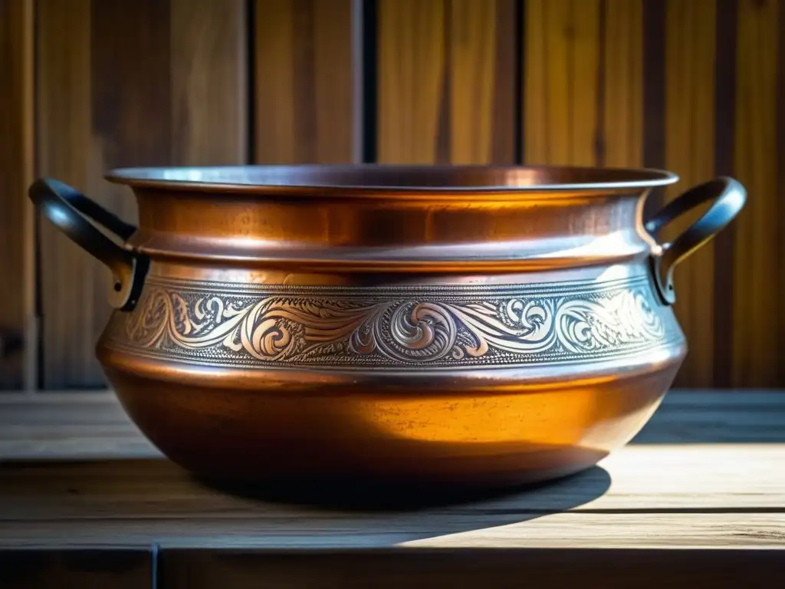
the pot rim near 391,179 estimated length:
32 cm
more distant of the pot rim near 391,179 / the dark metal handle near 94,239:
the pot rim
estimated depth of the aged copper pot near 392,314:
78 cm
